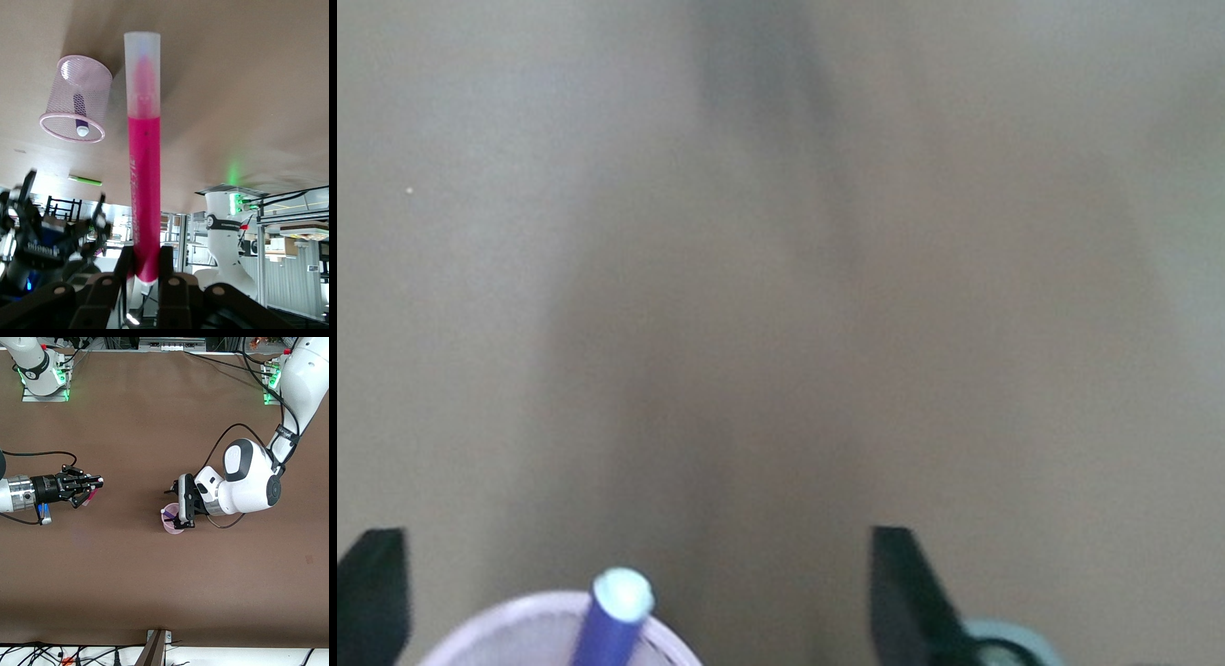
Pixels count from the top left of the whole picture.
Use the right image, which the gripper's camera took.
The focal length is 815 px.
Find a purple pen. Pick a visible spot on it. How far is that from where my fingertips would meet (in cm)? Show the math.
Where the fingertips would meet: pixel (640, 548), depth ≈ 16.4 cm
Purple pen: pixel (603, 660), depth ≈ 17.4 cm
Ahead = object depth − fingertip depth = 17.4 − 16.4 = 1.0 cm
Right of the fingertips ≈ -0.8 cm
Down from the fingertips ≈ 2.8 cm
Distance = √(ahead² + right² + down²) = √(1.0² + (-0.8)² + 2.8²) = 3.1 cm
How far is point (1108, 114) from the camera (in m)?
0.565
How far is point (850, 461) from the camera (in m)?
0.366
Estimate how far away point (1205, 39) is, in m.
0.654
